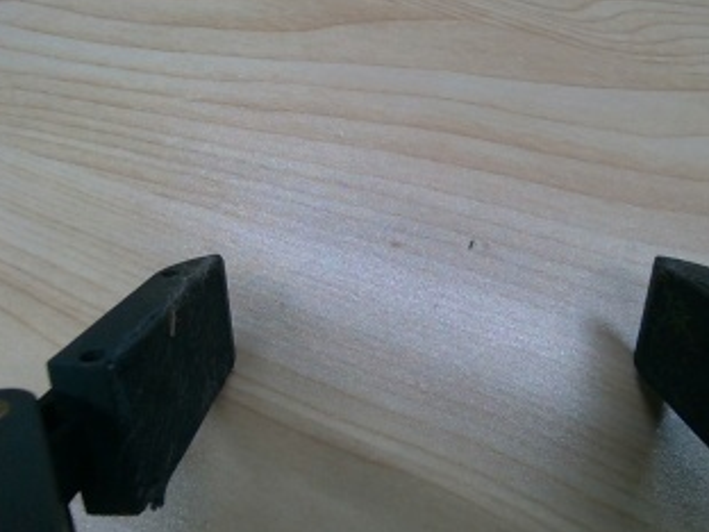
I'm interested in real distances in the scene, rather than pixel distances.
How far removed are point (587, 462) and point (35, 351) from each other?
111 mm

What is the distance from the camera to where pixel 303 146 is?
12.6 cm

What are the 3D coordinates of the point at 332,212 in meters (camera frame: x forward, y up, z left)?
(0.116, 0.012, 0.005)

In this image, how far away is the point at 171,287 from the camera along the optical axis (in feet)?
0.23

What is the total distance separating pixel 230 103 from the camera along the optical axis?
134mm

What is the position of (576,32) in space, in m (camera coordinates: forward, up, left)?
(0.139, 0.068, -0.065)

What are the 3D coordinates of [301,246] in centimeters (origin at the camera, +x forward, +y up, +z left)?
(11.3, 0.4, 1.2)

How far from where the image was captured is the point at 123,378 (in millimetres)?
57

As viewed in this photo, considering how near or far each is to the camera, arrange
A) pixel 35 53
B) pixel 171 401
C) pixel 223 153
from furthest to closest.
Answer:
pixel 35 53
pixel 223 153
pixel 171 401

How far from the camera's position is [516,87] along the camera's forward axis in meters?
0.13

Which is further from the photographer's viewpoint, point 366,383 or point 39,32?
point 39,32

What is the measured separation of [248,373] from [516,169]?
7.8 cm

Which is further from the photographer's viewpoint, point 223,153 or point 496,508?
point 223,153

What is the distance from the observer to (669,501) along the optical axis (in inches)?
3.29

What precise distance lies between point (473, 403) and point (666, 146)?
8.3cm

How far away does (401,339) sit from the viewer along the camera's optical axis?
10.1 centimetres

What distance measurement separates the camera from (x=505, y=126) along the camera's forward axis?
0.12 m

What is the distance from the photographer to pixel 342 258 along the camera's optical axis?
0.363ft

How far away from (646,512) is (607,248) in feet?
0.17

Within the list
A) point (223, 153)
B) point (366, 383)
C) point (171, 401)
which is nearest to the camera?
point (171, 401)

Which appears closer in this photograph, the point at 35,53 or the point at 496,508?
the point at 496,508

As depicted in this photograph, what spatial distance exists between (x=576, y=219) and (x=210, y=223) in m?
0.09

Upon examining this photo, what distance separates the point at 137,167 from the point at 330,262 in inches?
2.21
